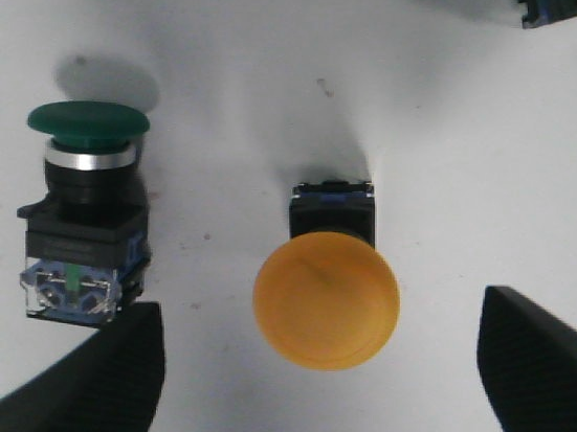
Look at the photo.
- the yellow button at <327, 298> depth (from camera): 130 mm
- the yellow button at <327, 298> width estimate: 38 mm
